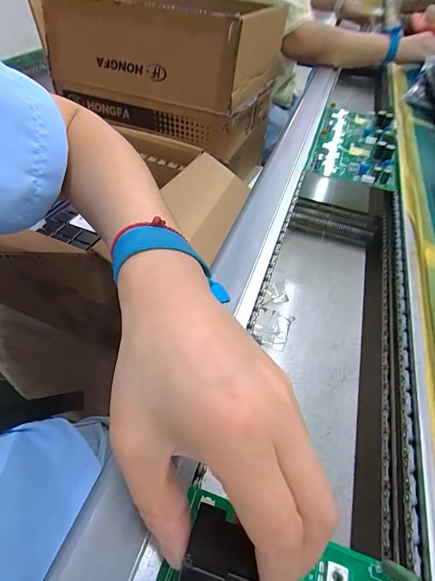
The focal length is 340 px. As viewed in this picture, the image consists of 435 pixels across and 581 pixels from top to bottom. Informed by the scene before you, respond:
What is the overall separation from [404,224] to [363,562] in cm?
32.9

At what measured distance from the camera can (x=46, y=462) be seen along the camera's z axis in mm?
316

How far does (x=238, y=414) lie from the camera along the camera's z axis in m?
0.115

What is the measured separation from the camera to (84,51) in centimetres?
64.0

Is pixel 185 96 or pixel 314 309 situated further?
pixel 185 96

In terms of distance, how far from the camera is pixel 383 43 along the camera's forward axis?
2.582ft

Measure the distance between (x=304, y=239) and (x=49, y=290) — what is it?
0.376 metres

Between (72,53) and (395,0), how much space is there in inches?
95.21

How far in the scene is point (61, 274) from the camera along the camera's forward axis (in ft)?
1.318

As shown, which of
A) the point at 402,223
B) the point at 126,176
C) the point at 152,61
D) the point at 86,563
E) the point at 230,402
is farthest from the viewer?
the point at 152,61

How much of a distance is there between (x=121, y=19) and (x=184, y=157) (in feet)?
0.967

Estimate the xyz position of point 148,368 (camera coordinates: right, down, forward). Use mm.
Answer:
(-28, 32, 137)

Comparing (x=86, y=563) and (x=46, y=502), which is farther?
(x=46, y=502)

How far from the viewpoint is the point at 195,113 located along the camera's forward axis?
0.616m

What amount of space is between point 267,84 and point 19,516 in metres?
0.833

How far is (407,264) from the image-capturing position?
33.3cm

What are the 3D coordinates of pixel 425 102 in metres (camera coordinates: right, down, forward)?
(0.386, -0.349, 0.625)

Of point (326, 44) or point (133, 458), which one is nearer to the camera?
point (133, 458)

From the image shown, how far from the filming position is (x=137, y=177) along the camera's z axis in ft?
0.812

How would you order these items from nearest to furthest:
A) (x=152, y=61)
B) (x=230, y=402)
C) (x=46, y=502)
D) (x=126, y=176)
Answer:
(x=230, y=402) → (x=126, y=176) → (x=46, y=502) → (x=152, y=61)

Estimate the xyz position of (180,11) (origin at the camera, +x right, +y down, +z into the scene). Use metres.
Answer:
(-0.059, -0.444, 0.537)

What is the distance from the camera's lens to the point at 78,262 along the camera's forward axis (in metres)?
0.374

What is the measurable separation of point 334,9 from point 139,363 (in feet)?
5.939
